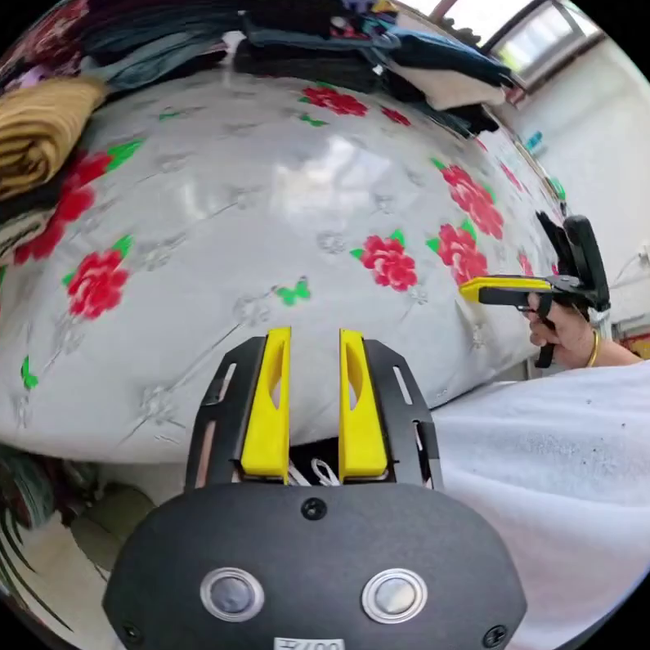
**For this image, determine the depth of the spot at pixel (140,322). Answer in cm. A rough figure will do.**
22

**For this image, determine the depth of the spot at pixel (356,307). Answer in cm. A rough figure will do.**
31

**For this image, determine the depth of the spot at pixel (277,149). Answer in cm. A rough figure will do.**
35

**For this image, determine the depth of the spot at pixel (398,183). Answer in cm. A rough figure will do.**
42

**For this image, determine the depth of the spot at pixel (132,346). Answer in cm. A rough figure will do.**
22

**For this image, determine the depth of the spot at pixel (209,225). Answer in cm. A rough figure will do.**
28

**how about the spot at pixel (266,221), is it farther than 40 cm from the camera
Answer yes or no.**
no

